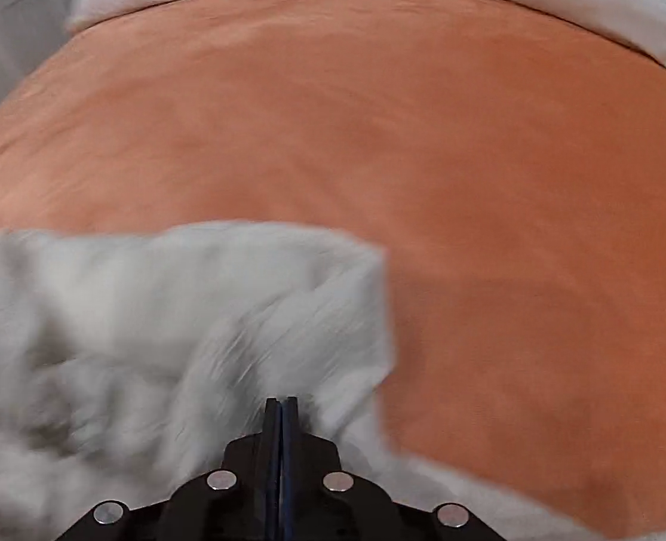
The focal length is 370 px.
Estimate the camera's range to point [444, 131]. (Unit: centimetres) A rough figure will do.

21 centimetres.

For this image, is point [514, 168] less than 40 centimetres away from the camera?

Yes.

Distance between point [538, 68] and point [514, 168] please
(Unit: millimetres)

189 millimetres.

